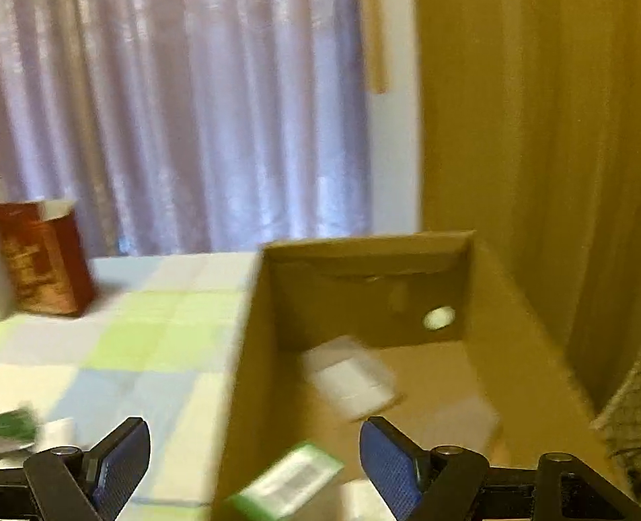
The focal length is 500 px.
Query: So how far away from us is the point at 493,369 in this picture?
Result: Its depth is about 42.4 centimeters.
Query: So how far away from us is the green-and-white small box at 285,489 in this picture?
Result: Its depth is about 23.6 centimeters.
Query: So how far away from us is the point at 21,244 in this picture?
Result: Its depth is about 56.4 centimeters.
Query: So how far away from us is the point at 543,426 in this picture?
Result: Its depth is about 30.6 centimeters.
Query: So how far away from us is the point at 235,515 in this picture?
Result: Its depth is about 23.2 centimeters.
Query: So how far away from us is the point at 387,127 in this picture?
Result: Its depth is about 103.9 centimeters.
